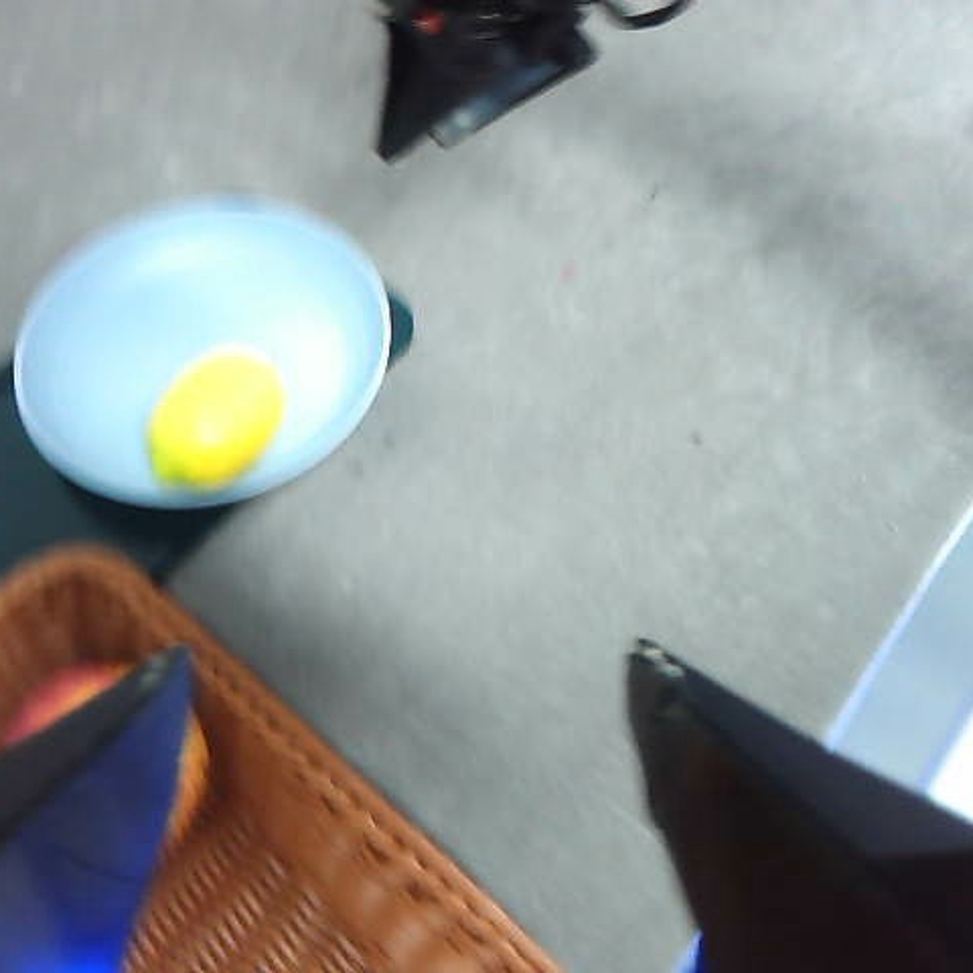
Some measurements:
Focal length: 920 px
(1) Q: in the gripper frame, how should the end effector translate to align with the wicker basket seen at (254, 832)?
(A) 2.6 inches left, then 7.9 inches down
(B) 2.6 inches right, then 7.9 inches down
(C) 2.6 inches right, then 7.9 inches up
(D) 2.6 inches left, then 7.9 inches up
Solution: A
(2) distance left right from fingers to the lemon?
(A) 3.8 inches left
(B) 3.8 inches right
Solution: A
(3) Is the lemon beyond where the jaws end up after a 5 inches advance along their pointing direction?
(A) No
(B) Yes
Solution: B
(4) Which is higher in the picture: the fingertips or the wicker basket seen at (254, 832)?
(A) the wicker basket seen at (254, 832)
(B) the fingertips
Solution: B
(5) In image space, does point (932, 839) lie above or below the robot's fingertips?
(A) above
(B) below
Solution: B
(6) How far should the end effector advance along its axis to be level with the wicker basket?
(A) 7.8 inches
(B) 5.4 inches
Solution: A
